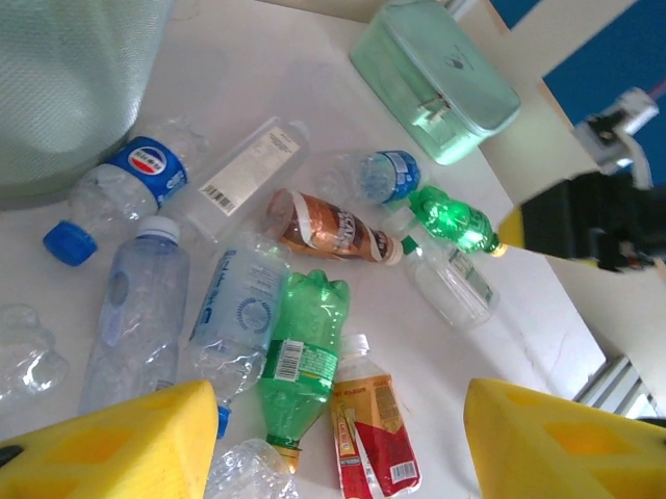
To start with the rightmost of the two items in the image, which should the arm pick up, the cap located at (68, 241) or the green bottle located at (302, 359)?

The green bottle

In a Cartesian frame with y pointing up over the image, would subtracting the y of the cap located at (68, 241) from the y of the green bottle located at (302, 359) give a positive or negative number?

Negative

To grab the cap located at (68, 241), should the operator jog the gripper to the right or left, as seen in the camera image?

Left

